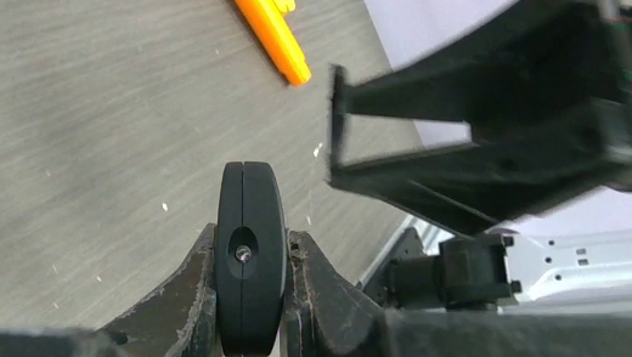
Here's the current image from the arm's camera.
Is the point at (147, 112) less than 60 cm away from where the picture was taken? (Y/N)

Y

At what distance from the camera does the point at (0, 241) appear in centimeters?

Somewhere near 29.8 cm.

The point at (242, 28) is how far from the camera in centimeters?

About 53.9 cm from the camera.

how much further is the point at (175, 225) than the point at (94, 266) from the cam
In centimeters, please.

Roughly 6.5 cm farther from the camera.

